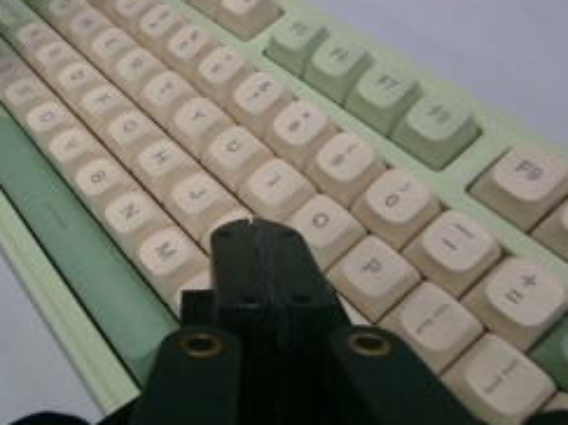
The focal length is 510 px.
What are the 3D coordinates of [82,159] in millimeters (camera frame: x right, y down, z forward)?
(-67, -18, 162)

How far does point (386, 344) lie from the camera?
0.232 feet

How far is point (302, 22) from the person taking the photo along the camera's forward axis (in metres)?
0.178

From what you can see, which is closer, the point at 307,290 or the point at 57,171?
the point at 307,290

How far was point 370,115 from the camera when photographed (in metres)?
0.163

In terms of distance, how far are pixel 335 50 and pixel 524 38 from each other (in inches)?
3.83

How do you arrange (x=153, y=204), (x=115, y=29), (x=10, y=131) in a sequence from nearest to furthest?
(x=153, y=204) < (x=10, y=131) < (x=115, y=29)

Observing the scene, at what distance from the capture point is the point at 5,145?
170mm

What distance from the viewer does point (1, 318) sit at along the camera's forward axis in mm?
163

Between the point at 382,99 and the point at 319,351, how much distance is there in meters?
0.103

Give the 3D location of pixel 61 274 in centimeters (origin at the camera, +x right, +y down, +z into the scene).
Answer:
(-6.8, 1.9, 14.8)

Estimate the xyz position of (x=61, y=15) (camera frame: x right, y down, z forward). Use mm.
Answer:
(-93, -84, 205)

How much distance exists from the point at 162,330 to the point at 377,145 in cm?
8.3

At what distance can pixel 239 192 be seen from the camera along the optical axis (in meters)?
0.156

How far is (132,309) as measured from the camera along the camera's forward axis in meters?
0.135

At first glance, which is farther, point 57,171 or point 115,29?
point 115,29

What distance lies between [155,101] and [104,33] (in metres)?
0.047

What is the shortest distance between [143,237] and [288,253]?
6.8 centimetres

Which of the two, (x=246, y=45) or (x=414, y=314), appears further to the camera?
(x=246, y=45)

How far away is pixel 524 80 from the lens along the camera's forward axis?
0.690 feet

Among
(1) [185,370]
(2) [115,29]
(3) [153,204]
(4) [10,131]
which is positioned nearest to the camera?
(1) [185,370]

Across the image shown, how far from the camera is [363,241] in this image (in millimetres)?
140

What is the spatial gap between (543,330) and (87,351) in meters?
0.114
